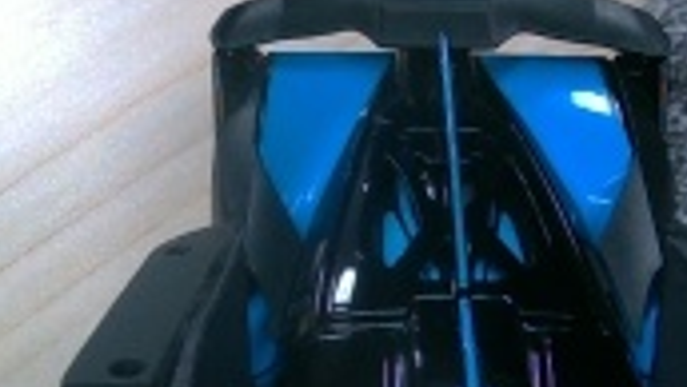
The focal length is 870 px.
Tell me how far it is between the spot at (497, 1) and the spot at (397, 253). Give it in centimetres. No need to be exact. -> ~4 centimetres
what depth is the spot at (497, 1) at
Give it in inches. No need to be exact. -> ~4 inches
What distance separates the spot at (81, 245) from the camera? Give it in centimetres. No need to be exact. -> ~15 centimetres
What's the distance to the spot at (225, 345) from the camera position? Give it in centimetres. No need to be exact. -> ~8 centimetres
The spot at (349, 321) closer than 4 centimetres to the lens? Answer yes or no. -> no
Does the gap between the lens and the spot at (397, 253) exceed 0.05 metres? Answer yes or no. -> yes
